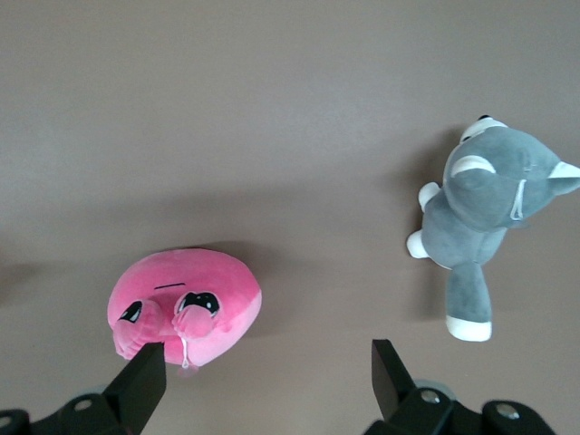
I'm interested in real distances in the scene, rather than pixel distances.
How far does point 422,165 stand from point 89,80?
0.479 metres

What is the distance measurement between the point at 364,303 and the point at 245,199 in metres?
0.242

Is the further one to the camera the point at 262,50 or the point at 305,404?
the point at 305,404

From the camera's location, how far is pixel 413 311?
54.7 cm

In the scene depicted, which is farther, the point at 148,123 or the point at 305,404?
the point at 305,404

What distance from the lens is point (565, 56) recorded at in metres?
0.484

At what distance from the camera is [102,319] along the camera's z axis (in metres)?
0.535

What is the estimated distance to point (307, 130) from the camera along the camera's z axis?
0.493 m

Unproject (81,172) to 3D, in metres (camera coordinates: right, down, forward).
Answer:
(-0.300, -0.066, 0.494)

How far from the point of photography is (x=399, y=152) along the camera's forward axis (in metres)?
0.502

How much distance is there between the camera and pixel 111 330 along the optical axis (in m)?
0.539

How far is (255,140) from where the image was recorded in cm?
49.3

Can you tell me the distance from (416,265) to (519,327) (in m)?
0.206

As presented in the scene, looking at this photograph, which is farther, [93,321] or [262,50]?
[93,321]

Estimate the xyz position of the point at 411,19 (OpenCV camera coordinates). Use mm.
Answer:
(162, -270, 471)

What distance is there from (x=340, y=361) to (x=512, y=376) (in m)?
0.289

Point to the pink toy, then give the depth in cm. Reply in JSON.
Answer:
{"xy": [184, 305], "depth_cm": 35.4}

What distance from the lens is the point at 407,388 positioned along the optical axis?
11.4 cm
